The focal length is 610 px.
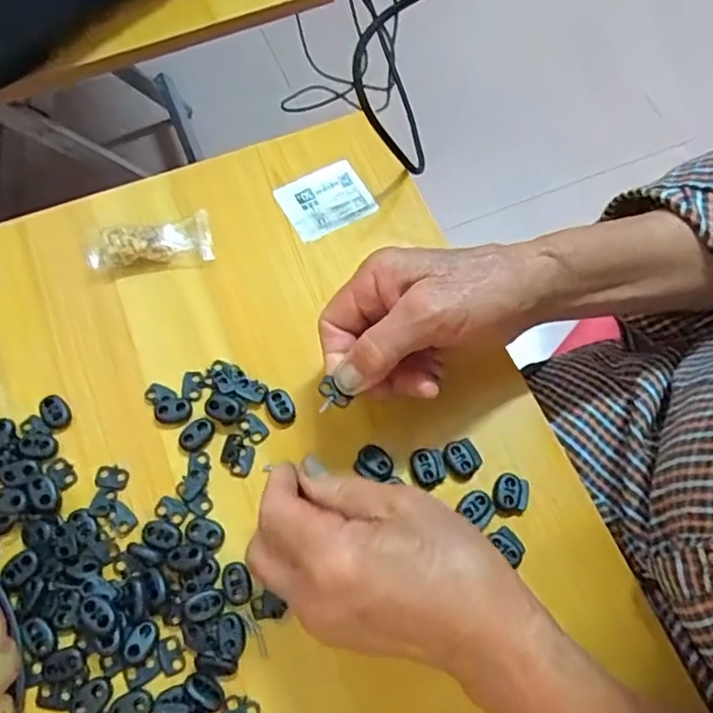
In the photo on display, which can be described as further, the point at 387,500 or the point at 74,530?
the point at 74,530

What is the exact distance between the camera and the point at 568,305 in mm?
333

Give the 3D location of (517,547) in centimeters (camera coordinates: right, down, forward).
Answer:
(8.8, 10.5, 33.5)

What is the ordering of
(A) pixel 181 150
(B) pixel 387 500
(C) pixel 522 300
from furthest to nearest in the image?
1. (A) pixel 181 150
2. (C) pixel 522 300
3. (B) pixel 387 500

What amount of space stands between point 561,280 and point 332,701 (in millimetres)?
244

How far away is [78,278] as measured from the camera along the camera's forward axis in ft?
1.277

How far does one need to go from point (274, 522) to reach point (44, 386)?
0.187 meters

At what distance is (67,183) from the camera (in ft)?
3.541

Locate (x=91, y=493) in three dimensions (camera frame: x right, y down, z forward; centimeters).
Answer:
(-15.0, 7.7, 34.6)

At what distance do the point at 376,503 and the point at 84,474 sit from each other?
0.183m

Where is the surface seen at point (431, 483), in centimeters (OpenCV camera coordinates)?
(4.3, 7.2, 34.8)

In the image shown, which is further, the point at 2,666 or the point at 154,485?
the point at 154,485

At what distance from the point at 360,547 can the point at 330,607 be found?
25mm

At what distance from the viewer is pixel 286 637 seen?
0.320m

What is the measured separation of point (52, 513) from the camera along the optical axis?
33.4cm

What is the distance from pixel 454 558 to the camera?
24.7 centimetres

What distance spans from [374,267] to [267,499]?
0.127m

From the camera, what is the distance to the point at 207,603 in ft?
1.047

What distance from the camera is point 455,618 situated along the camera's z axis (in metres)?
0.237

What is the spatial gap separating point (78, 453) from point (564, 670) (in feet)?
0.911

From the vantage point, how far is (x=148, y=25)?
48.8cm

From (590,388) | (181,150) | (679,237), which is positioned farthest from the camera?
(181,150)

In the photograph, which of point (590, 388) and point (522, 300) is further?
point (590, 388)
